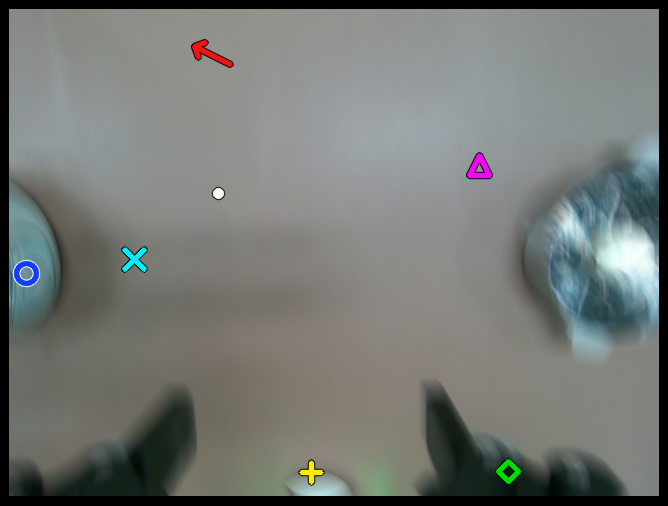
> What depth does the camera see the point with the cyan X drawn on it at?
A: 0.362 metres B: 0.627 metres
B
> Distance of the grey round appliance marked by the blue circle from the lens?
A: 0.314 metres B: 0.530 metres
B
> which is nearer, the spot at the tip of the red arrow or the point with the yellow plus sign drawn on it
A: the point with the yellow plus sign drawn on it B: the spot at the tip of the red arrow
B
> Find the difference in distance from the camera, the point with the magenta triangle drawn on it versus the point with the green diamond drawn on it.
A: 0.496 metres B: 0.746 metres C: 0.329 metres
A
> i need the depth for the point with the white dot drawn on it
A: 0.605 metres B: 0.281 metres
A
